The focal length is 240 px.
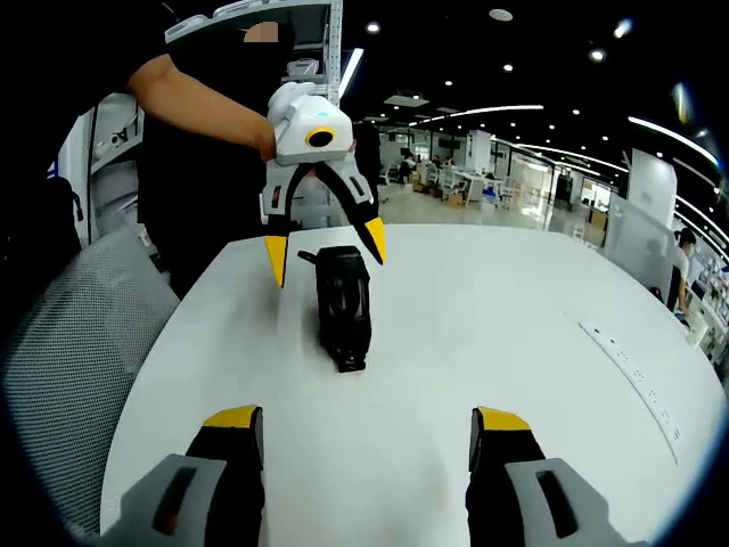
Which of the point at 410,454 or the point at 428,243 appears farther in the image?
the point at 428,243

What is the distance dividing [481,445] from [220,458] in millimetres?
89

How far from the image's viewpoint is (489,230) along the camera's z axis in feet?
1.917

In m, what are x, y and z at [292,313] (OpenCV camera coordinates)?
(-0.089, 0.028, 0.274)

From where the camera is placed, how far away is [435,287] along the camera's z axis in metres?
0.321

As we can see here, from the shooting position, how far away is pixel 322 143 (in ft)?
0.648

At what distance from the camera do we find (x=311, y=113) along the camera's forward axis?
0.171 meters

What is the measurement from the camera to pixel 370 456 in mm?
132

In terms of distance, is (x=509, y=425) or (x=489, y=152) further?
(x=489, y=152)

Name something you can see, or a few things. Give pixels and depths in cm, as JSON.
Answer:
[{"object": "tape measure", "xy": [344, 291], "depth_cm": 19.2}]

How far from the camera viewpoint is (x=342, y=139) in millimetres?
202

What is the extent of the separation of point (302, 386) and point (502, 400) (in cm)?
16.6

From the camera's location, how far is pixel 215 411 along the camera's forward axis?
0.151 m

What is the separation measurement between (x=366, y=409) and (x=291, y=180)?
224mm

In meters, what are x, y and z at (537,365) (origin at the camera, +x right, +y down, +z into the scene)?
(0.166, 0.073, 0.187)

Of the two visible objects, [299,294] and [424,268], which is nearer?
[299,294]

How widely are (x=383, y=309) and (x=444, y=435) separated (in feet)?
0.538

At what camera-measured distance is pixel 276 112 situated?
0.573 feet
